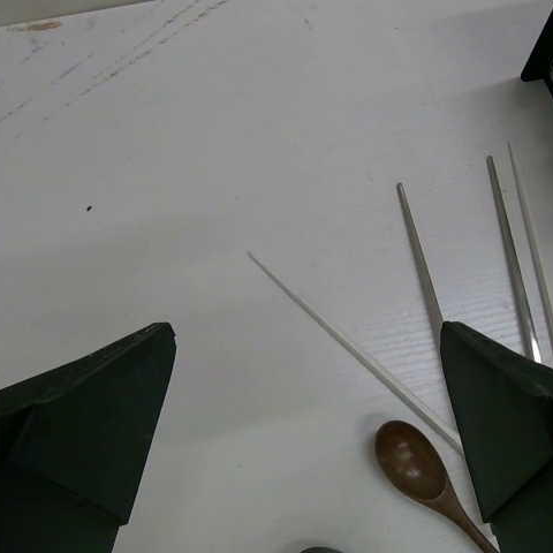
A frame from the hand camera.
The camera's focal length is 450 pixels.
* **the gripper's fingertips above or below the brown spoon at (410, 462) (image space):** Above.
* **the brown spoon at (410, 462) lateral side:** Right.
